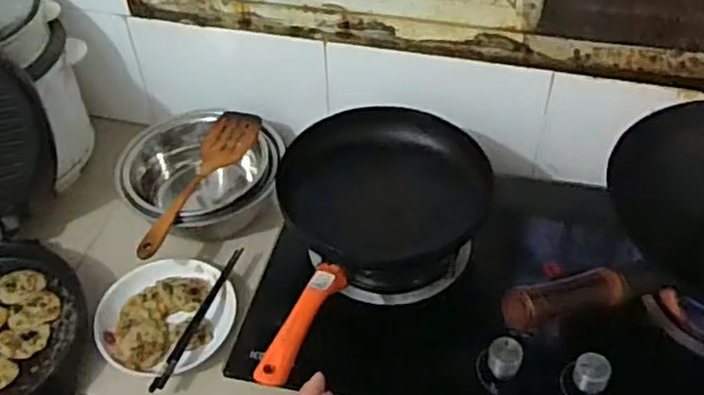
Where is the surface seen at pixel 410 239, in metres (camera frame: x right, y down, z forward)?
(0.076, 0.055, 0.927)

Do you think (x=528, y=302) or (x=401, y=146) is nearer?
(x=528, y=302)

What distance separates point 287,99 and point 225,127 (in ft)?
0.464

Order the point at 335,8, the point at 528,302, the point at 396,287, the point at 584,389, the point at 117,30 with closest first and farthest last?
the point at 528,302 → the point at 584,389 → the point at 396,287 → the point at 335,8 → the point at 117,30

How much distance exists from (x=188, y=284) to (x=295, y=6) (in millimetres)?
446

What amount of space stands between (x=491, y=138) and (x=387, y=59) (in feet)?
0.698

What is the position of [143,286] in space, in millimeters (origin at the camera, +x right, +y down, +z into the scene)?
(-296, 126, 1005)

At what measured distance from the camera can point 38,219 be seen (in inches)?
44.10

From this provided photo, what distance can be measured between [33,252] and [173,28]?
42.5 centimetres

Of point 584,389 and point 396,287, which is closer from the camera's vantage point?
point 584,389

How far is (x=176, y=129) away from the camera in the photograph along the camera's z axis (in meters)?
1.120

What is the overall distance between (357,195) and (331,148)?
69 mm

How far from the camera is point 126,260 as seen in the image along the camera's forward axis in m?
1.137

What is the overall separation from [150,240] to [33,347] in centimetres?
19.9

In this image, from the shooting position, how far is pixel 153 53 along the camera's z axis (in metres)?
1.214

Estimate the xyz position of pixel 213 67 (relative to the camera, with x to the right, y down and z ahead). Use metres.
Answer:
(-0.237, -0.223, 1.214)

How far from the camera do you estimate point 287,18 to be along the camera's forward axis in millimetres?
1095

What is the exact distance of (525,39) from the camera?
100.3 cm

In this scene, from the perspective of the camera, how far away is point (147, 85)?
4.095 ft

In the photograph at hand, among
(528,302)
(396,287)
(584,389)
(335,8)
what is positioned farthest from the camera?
(335,8)

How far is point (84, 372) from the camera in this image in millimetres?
926

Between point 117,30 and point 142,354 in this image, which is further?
point 117,30

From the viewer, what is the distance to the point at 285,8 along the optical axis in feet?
3.572
